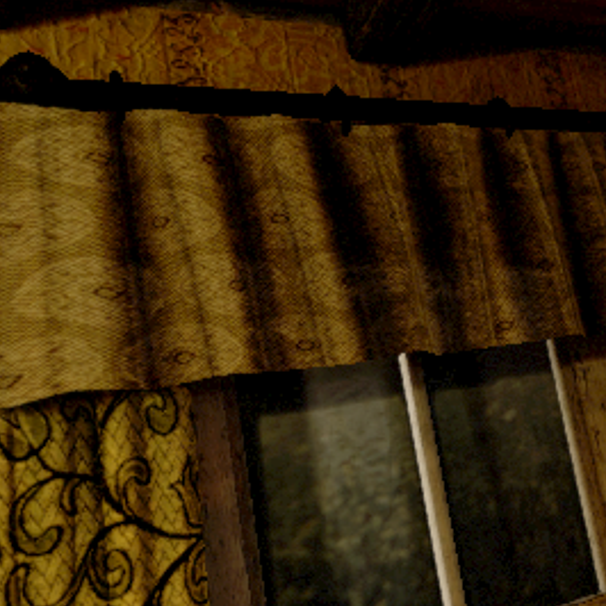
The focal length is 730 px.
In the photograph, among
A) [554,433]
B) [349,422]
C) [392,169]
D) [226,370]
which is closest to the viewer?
[226,370]

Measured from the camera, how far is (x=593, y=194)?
156 centimetres

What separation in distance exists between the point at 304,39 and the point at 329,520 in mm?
1075

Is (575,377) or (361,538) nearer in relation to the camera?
(361,538)

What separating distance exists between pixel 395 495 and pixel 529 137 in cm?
84

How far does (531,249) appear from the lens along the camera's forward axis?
148 cm

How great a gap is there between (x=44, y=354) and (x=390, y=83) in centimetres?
103

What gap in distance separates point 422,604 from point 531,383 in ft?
1.89

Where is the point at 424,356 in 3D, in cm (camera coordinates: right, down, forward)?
(29, 13, 166)

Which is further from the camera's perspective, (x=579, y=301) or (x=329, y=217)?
(x=579, y=301)

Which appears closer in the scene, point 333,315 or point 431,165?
point 333,315

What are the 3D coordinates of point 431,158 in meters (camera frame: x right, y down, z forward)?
(0.27, -0.30, 1.49)

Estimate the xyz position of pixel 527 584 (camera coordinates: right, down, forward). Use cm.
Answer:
(51, 64, 158)

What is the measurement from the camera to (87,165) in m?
1.30

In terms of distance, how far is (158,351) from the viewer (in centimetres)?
126

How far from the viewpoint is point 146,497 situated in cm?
121

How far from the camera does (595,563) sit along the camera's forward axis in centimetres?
163

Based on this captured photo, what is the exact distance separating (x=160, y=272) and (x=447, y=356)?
0.71 meters

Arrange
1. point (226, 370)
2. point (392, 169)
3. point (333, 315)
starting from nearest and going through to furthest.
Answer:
point (226, 370), point (333, 315), point (392, 169)

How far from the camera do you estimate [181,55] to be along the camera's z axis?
1637mm

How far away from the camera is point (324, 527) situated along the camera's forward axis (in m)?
1.50

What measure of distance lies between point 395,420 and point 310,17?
0.95 meters

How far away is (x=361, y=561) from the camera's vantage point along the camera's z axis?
1502 millimetres
